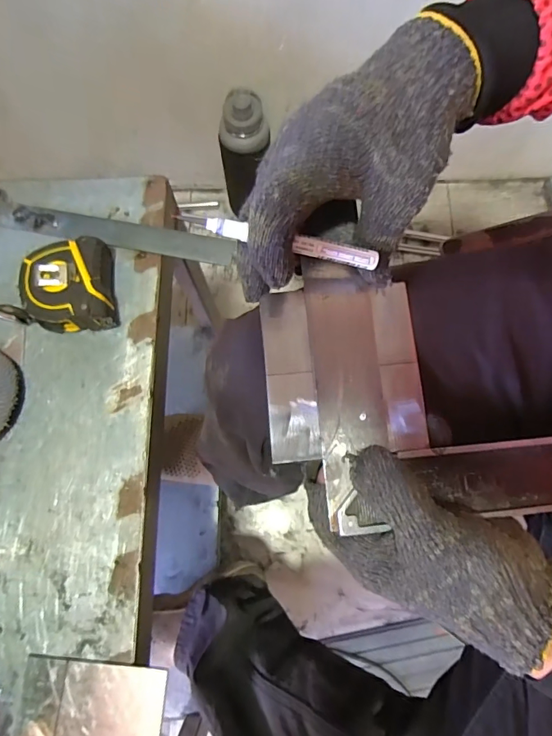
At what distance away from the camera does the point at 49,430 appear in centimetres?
34.9

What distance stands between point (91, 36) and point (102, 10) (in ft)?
0.156

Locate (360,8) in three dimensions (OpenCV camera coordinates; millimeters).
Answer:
(127, -543, 655)

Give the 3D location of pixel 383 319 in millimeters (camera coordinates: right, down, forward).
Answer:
(71, -32, 290)

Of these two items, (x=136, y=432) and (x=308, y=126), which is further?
(x=136, y=432)

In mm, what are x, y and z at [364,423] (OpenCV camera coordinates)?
(56, 35, 277)

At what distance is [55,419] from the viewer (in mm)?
350

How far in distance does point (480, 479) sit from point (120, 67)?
2.692 ft

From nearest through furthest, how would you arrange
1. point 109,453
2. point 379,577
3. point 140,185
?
1. point 379,577
2. point 109,453
3. point 140,185

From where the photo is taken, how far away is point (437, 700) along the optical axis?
365 millimetres

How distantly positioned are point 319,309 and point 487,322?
11.5 cm

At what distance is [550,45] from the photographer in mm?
239

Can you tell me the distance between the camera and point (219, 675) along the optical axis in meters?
0.537

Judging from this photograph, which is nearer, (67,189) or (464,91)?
(464,91)

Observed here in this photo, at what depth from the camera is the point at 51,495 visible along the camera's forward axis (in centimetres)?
33.7

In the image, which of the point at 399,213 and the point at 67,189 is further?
the point at 67,189

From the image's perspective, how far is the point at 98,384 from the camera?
35.5cm

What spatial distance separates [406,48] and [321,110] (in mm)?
55

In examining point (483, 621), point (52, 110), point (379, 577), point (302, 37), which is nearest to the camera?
point (483, 621)

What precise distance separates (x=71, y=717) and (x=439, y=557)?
0.274 m

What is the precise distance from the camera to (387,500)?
0.245 m

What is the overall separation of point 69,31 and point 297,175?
68.2cm

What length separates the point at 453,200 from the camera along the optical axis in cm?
100.2
